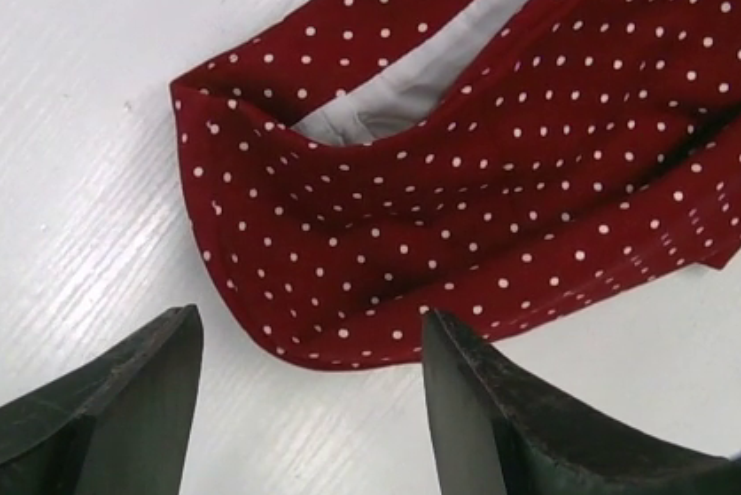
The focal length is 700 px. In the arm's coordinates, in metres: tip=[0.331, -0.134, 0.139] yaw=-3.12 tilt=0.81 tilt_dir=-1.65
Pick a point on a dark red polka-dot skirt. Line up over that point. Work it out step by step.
Dark red polka-dot skirt: pixel (640, 116)
Where the gripper would land: (291, 266)
Gap right in the picture: about 0.127 m
Gap up in the picture: about 0.054 m
Picture right, in the arm's axes = (cos(yaw), sin(yaw)) = (cos(-3.12), sin(-3.12)) = (-1.000, -0.022)
Picture up, in the arm's axes = (-sin(yaw), cos(yaw)) = (0.022, -1.000)
Move = gap right * picture right + gap up * picture up = 0.127 * (-1.000, -0.022) + 0.054 * (0.022, -1.000) = (-0.126, -0.057) m
Goal = tip + move = (0.331, -0.134) + (-0.126, -0.057) = (0.205, -0.191) m
Length of the move = sqrt((-0.126)^2 + (-0.057)^2) = 0.138 m
Lined up already (within 0.02 m)? 0.138 >= 0.02, so no
